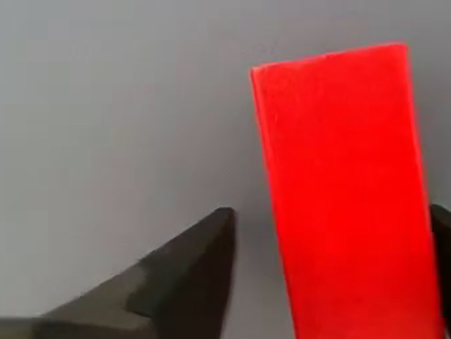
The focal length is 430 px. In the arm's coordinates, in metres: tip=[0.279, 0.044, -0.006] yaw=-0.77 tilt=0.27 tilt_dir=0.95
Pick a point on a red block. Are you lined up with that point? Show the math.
Red block: at (347, 199)
Where the gripper would land: (326, 231)
Offset right in the picture ≈ 0.003 m
Offset up in the picture ≈ 0.013 m
Picture right, in the arm's axes = (cos(yaw), sin(yaw)) = (cos(-0.77), sin(-0.77)) = (0.718, -0.696)
Picture up, in the arm's axes = (-sin(yaw), cos(yaw)) = (0.696, 0.718)
Move = offset right × picture right + offset up × picture up = 0.003 × (0.718, -0.696) + 0.013 × (0.696, 0.718) = (0.011, 0.007) m
Target = tip + move = (0.279, 0.044) + (0.011, 0.007) = (0.290, 0.051) m
Length of the move = √(0.011² + 0.007²) = 0.013 m
Lined up (within 0.02 m)? 0.013 < 0.02, so yes
